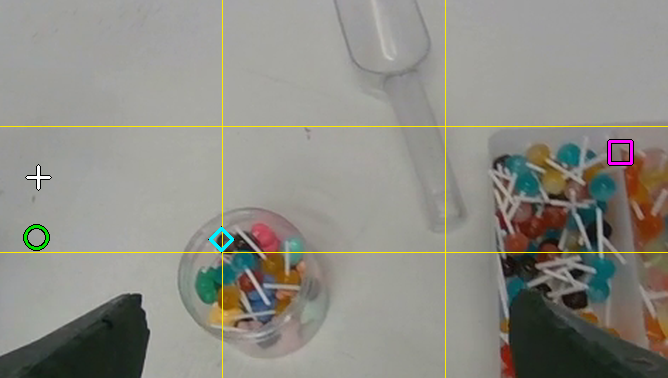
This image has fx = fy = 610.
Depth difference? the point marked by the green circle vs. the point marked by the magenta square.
12 centimeters.

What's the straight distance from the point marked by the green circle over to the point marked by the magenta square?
43 centimeters.

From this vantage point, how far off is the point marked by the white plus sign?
52 centimeters.

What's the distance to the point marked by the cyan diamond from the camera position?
38 centimeters.

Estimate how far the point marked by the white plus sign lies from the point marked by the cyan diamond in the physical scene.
23 centimeters.

